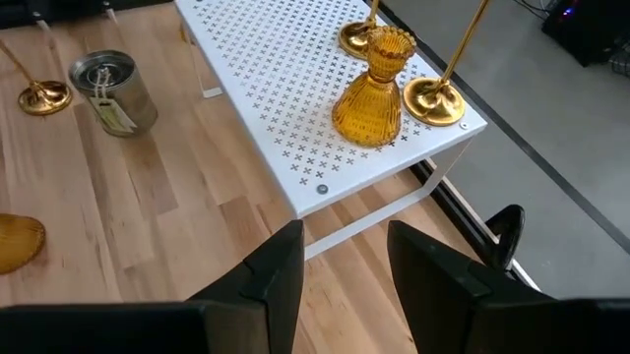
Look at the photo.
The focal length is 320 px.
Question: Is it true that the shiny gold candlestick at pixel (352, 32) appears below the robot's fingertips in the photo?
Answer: No.

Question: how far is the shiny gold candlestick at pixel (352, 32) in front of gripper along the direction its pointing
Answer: It's 31.5 cm.

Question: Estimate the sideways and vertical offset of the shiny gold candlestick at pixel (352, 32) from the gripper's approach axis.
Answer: The gripper should go 2.4 cm to the right and 8.4 cm up.

